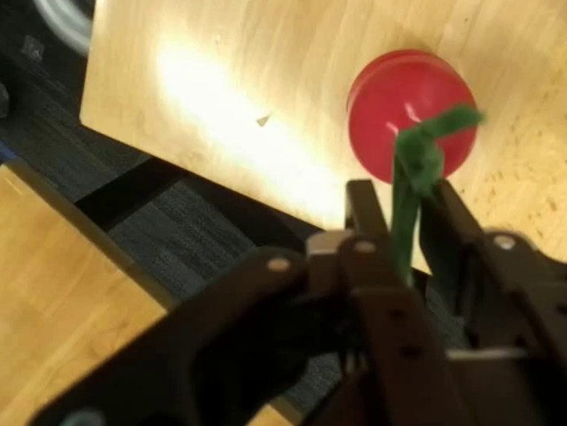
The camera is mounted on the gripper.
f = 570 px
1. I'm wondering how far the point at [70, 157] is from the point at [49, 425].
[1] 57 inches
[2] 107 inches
1
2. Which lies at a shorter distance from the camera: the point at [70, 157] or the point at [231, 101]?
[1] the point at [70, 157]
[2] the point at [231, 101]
2
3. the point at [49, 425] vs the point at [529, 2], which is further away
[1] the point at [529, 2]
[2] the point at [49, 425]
1
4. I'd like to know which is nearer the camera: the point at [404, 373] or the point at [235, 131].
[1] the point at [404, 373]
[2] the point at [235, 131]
1
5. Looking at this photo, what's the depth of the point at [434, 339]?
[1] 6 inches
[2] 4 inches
2
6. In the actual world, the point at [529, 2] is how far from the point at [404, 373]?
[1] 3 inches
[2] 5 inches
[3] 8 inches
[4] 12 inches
3
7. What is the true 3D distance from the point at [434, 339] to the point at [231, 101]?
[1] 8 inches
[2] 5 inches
1
